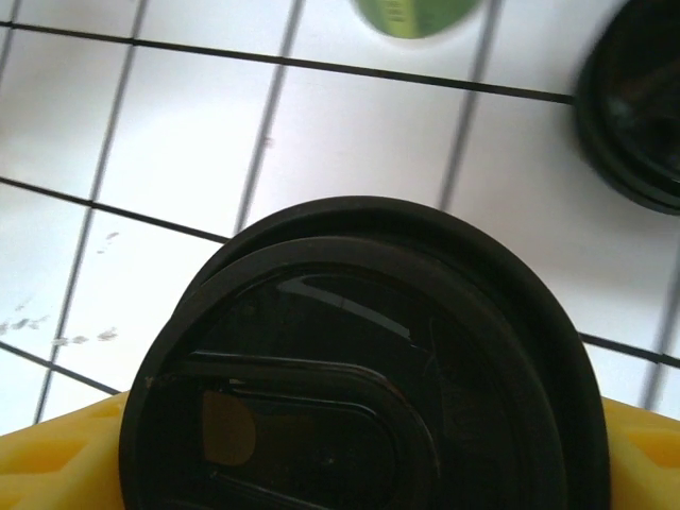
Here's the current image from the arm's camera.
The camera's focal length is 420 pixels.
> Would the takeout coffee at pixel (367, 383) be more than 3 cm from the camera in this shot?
Yep
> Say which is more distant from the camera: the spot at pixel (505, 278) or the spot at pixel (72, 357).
spot at pixel (72, 357)
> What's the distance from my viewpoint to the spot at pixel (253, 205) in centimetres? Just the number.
22.1
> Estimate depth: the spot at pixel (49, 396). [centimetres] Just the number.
24.9
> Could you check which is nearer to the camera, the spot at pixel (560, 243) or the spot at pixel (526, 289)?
spot at pixel (526, 289)
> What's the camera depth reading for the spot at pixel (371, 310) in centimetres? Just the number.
6.8
